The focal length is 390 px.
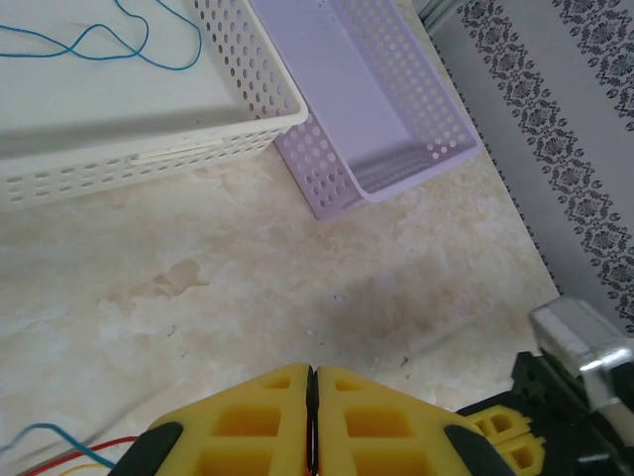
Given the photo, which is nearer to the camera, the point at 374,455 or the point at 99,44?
the point at 374,455

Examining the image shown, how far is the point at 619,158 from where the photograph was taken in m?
0.606

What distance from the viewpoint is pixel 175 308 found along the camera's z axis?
0.312 m

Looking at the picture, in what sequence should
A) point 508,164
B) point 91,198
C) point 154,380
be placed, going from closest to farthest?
point 154,380 → point 91,198 → point 508,164

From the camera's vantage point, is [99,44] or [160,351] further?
[99,44]

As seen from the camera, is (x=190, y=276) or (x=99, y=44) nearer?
(x=190, y=276)

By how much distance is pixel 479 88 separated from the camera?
755 millimetres

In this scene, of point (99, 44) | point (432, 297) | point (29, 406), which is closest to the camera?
point (29, 406)

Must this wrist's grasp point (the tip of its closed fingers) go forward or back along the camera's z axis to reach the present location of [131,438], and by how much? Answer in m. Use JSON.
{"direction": "forward", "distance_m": 0.170}

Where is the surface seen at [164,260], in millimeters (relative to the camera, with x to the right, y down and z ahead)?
(-120, 16, 321)

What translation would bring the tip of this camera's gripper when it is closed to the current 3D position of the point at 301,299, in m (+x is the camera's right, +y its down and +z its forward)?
(-0.009, 0.022, 0.282)

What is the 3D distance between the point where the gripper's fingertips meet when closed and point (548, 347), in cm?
15.9

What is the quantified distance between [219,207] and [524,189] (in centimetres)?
60.8

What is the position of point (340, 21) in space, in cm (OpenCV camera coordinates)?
(4.5, -33.1, 58.2)

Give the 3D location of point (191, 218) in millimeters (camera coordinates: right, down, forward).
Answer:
(-106, -20, 347)

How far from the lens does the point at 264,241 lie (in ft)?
1.243

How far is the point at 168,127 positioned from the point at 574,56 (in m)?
0.651

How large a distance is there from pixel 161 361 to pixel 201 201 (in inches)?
5.64

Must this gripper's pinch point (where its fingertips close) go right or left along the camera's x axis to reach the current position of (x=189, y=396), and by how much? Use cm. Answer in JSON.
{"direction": "left", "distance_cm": 9.2}

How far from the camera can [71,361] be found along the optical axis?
0.863ft

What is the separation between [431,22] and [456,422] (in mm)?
894

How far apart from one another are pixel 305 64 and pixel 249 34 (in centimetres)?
14.5

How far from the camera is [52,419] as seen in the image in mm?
246

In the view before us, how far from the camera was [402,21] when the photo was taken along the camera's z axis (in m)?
0.522

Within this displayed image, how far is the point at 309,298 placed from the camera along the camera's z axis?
1.252 ft

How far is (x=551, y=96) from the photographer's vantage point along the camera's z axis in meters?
0.664

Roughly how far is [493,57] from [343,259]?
0.566 metres
